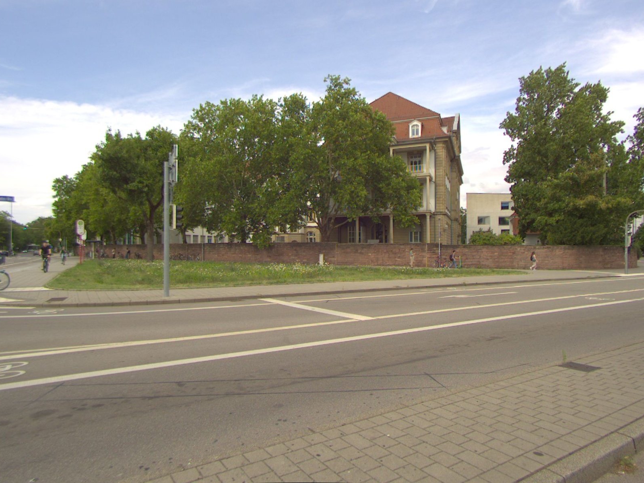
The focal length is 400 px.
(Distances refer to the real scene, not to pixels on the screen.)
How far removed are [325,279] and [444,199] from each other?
39.0 m

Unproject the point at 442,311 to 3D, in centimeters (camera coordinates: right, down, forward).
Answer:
(313, 176, 1049)

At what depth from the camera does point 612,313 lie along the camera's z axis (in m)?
10.0

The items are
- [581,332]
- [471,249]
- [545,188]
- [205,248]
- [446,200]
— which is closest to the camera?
[581,332]

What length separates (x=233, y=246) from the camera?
1894 inches

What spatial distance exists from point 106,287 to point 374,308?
34.4 feet

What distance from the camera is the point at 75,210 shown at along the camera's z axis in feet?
192

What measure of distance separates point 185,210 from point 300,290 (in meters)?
34.2

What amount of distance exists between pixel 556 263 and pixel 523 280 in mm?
20256

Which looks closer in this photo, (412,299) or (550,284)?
(412,299)

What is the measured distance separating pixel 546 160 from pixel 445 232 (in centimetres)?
1572

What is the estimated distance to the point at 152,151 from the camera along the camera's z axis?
30756 millimetres

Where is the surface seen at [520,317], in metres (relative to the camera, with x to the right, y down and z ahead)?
(4.53, 1.68, 9.24)

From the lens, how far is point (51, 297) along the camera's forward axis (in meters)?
12.6

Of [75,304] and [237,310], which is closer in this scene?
[237,310]

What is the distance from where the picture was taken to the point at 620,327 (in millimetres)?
8006

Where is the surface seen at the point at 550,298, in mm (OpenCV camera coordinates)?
(7693, 1839, 13701)

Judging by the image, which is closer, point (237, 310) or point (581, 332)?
point (581, 332)

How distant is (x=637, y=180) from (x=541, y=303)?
37.2 m

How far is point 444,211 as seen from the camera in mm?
52366

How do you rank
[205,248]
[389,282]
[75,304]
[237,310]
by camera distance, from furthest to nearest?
1. [205,248]
2. [389,282]
3. [75,304]
4. [237,310]

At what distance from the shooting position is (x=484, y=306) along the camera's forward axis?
11375mm

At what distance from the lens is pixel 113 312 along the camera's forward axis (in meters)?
10.3
